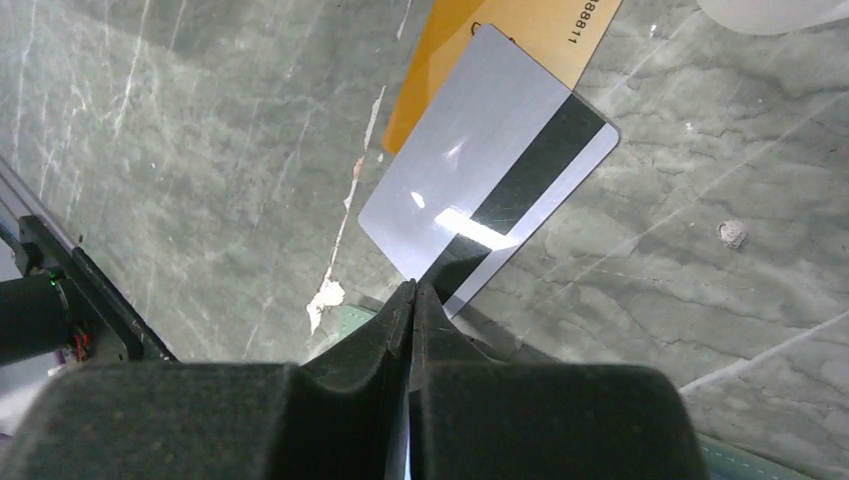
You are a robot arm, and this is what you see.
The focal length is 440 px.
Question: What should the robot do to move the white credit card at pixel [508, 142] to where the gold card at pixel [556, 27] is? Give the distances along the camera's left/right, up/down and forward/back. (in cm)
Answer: Right by 1.1 centimetres, up by 2.9 centimetres and back by 1.4 centimetres

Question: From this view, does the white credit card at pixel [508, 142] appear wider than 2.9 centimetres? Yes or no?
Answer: Yes

